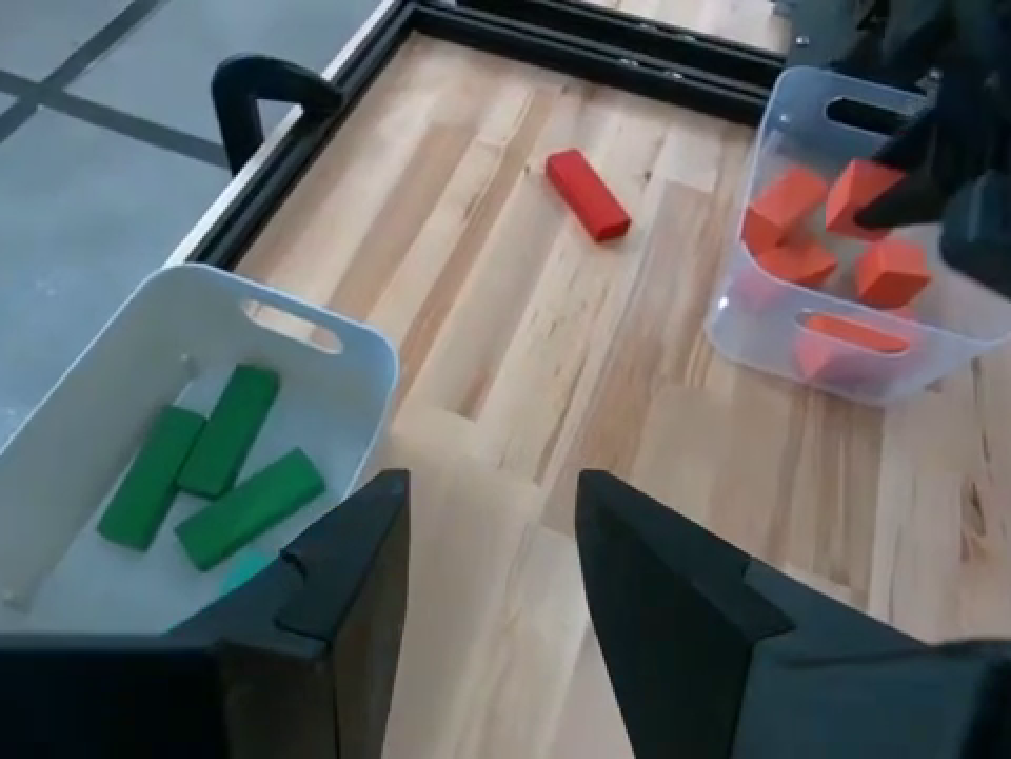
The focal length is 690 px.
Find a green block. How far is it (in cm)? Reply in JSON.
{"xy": [281, 488], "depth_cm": 34.9}
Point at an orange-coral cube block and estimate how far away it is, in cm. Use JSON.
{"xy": [866, 180], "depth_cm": 37.2}
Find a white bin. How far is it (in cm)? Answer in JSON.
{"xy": [13, 568], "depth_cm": 31.2}
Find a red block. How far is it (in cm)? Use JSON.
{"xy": [599, 211], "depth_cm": 46.2}
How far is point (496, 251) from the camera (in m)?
0.457
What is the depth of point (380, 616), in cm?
7.6
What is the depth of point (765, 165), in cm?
50.0
